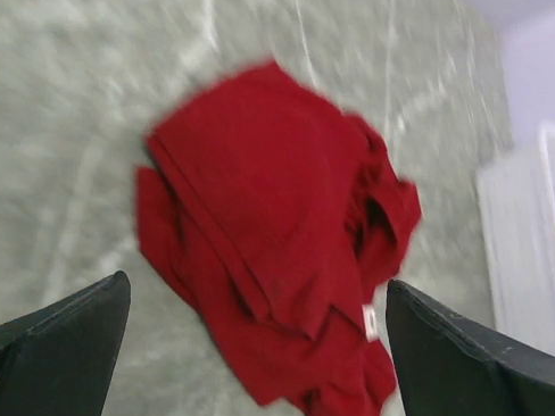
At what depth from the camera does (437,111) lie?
0.60 meters

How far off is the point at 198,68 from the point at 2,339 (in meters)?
0.29

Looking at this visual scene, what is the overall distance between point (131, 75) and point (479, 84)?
0.60 metres

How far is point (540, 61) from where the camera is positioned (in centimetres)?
81.2

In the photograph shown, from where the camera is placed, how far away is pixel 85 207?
0.27m

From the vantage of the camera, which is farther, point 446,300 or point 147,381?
point 446,300

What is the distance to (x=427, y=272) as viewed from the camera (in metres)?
0.50

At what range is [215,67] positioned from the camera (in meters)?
0.36

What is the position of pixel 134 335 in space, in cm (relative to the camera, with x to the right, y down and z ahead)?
(-8.7, 7.8, 26.7)

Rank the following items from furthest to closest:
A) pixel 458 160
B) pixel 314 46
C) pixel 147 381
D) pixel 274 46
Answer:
pixel 458 160
pixel 314 46
pixel 274 46
pixel 147 381

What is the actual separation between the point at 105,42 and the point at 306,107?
146 millimetres

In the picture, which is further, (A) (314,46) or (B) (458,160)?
(B) (458,160)

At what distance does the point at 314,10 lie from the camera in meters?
0.46

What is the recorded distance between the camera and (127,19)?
31.3 cm

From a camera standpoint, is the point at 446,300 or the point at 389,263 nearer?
the point at 389,263

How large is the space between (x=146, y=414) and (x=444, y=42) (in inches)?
24.80

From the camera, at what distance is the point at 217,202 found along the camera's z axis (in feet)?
0.94

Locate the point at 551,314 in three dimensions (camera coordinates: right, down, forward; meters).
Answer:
(0.328, 0.128, 0.525)

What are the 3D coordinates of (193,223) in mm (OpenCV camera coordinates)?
(-54, 10, 287)

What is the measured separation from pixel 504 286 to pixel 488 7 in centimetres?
46.1

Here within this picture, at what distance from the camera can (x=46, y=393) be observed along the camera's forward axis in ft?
0.30

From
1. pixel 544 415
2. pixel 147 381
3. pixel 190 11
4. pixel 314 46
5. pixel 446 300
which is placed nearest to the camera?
pixel 544 415

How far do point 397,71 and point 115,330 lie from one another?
0.50 meters
